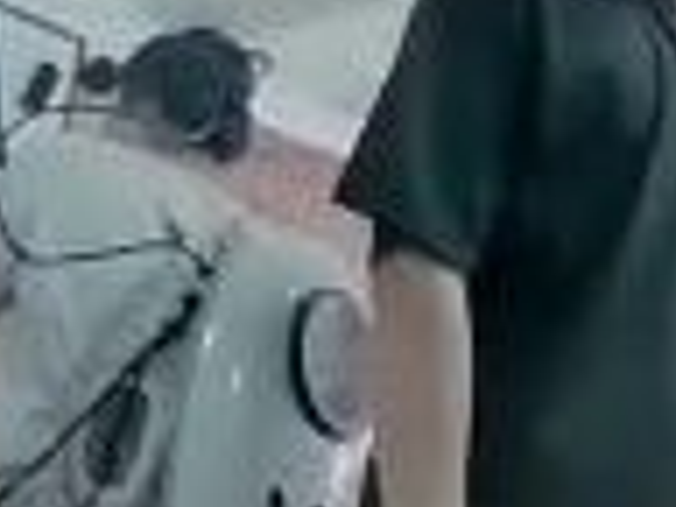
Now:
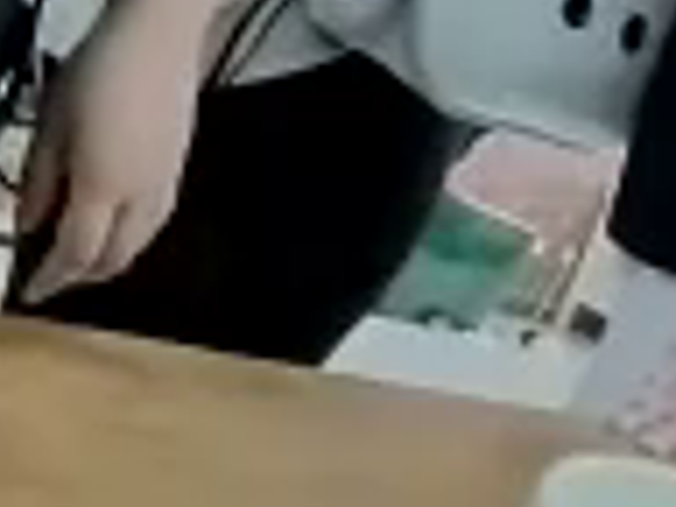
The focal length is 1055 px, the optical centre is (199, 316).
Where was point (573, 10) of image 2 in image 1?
[274, 503]
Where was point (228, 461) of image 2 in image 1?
out of view
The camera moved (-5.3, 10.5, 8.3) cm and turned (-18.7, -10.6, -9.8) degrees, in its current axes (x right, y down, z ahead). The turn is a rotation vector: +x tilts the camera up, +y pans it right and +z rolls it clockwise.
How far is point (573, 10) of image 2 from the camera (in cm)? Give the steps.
Same point in image 1: (274, 503)
Lens distortion: too large to triangulate
Estimated depth ≈ 73.9 cm
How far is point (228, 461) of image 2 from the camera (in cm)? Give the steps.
Same point in image 1: out of view, so can't triangulate
Estimated depth ≈ 36.9 cm
